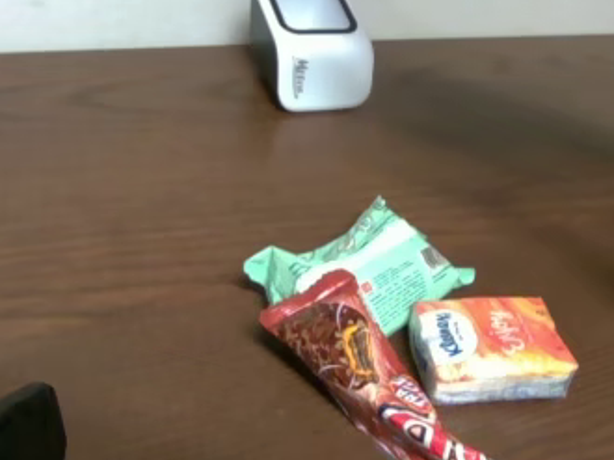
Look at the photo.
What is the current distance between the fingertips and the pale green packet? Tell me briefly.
Estimated at 239 mm.
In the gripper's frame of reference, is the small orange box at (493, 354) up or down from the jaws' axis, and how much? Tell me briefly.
Shift 123 mm down.
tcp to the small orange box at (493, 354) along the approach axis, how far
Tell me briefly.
162 mm in the pointing direction.
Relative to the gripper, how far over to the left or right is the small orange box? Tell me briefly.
Best guess: 72 mm right.
